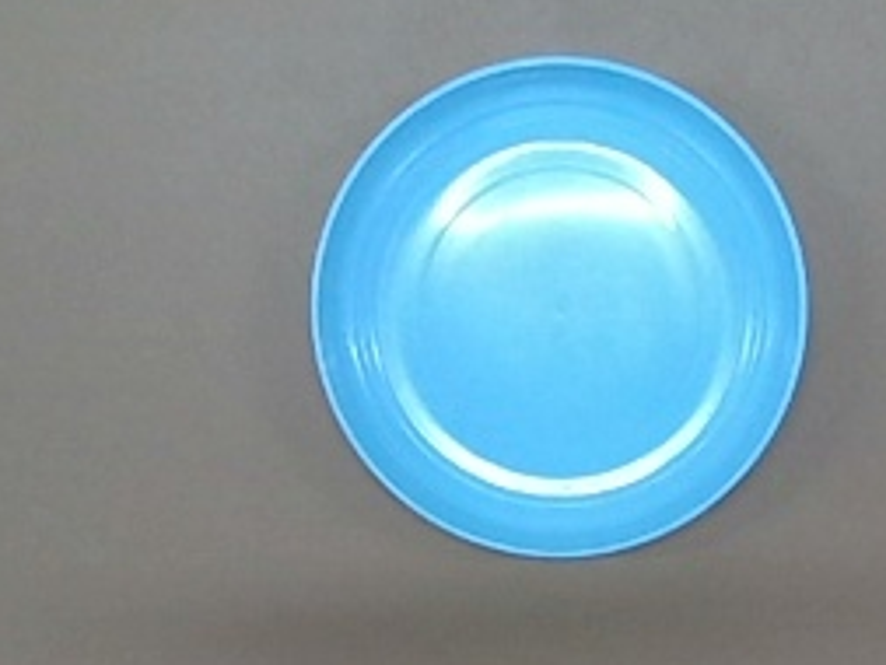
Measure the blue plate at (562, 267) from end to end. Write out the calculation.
Actual size: about 19.6 cm
Endpoints: (313, 308), (807, 308)
Size in the image = 807 - 313 = 494 px
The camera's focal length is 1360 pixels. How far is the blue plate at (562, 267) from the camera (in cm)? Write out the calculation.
Distance = focal length * actual size / size in the image = 1360 * 19.6 / 494 = 54.0 cm
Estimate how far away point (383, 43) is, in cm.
54.6
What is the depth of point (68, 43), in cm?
54.8
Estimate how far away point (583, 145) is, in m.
0.54
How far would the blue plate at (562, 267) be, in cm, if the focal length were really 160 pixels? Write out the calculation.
Distance = focal length * actual size / size in the image = 160 * 19.6 / 494 = 6.3 cm
